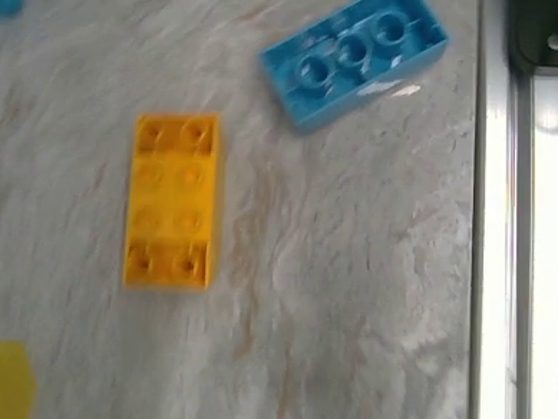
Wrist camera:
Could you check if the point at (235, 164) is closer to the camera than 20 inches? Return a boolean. True
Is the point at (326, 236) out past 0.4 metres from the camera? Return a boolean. False
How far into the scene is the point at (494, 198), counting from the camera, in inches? The point at (494, 198) sits about 8 inches away.
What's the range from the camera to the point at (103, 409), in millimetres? The camera is 219 millimetres from the point at (103, 409).
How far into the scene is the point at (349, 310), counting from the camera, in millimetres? Estimated at 214 millimetres.
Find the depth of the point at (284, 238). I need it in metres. The depth is 0.22 metres.
